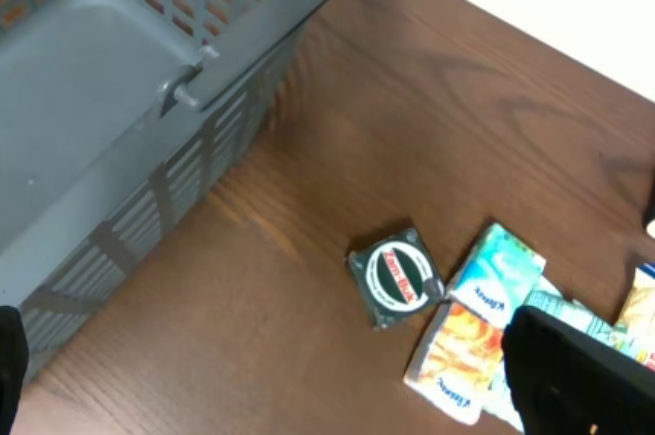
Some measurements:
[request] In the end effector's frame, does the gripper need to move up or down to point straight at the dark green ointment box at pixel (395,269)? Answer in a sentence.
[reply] In the gripper frame, pointing straight at the dark green ointment box at pixel (395,269) requires the gripper to move down.
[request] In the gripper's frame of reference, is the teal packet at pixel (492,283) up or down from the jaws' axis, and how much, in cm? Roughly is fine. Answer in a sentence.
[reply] The gripper's vertical error to the teal packet at pixel (492,283), expressed in its own frame, is 19cm down.
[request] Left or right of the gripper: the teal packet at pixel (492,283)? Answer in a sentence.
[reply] The lateral correction needed for the teal packet at pixel (492,283) is to the right.
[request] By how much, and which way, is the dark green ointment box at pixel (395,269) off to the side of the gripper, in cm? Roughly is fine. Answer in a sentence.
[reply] In the left-right direction, the dark green ointment box at pixel (395,269) is displaced from the claw by 11cm right.
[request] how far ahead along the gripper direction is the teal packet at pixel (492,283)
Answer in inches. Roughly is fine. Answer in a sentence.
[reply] Only counting the approach direction, the teal packet at pixel (492,283) is forward of the fingertip plane by 10in.
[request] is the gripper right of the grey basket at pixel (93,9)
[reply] yes
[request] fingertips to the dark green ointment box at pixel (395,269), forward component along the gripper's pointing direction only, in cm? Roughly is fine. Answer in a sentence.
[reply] The along-axis distance from the fingertips to the dark green ointment box at pixel (395,269) works out to 25cm.
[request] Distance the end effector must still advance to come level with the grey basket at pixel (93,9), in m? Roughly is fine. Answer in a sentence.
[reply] The forward offset of the grey basket at pixel (93,9) from the gripper's fingertips along the gripper's pointing direction is 0.41m.
